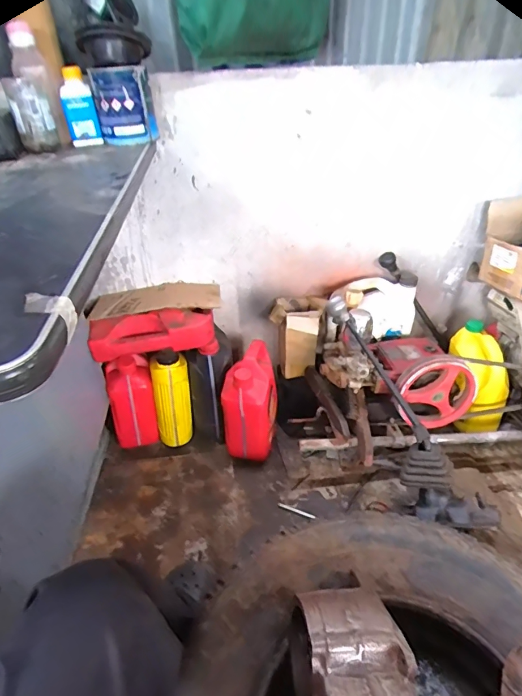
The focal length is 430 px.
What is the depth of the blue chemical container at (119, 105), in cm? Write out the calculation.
Endpoints: (116, 66), (131, 145)
Real size ≈ 15.5 cm
Size in pixels = √((131 - 116)² + (145 - 66)²) = 80 px
Distance from the camera = focal length × real size / size in pixels = 430 × 15.5 / 80 = 83.3 cm
